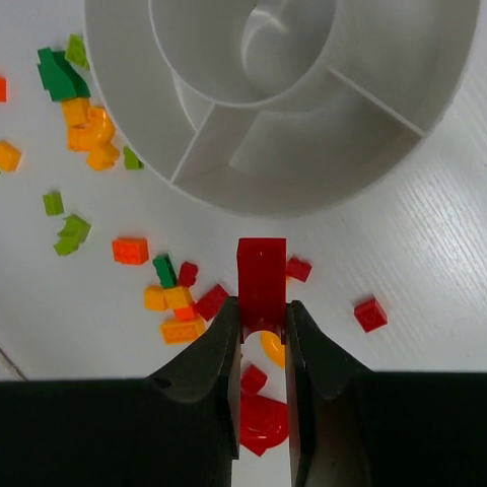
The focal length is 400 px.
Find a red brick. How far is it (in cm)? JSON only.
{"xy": [262, 269], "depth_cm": 13.0}
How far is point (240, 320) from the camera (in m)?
0.127
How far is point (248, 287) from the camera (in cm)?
13.3
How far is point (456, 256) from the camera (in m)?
0.242
